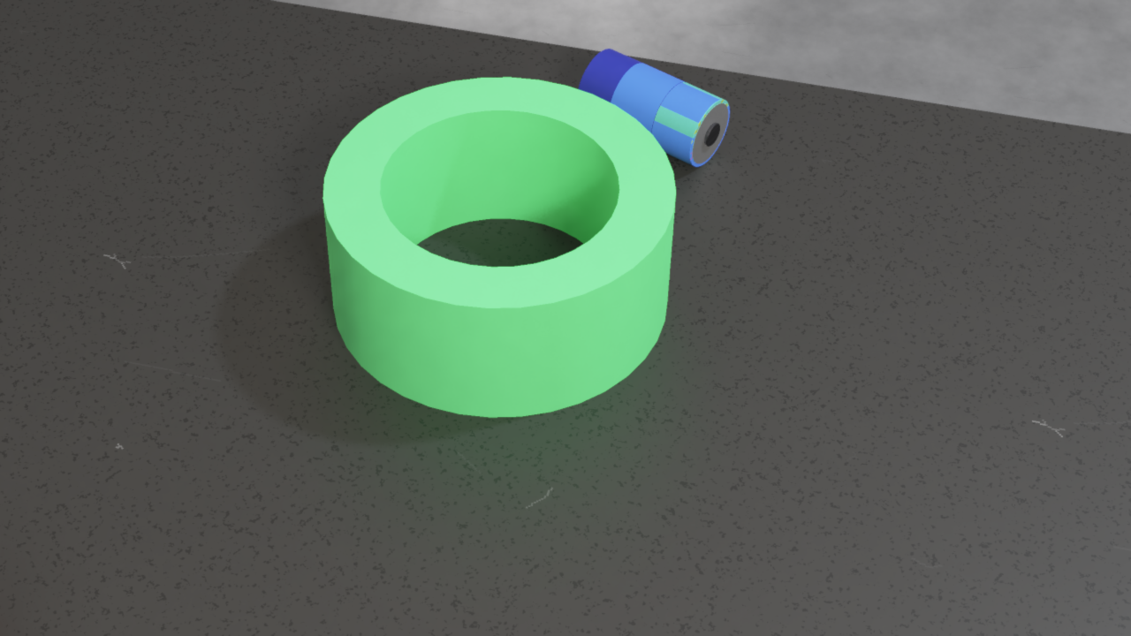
* **the battery at (660, 105) distance to camera:** 67 centimetres
* **point (1091, 447) distance to camera:** 59 centimetres
* **point (478, 293) distance to camera:** 56 centimetres
* **point (426, 339) distance to camera:** 57 centimetres
* **point (473, 123) distance to camera:** 63 centimetres
* **point (721, 313) distance to camera:** 63 centimetres
* **point (645, 185) camera range:** 60 centimetres
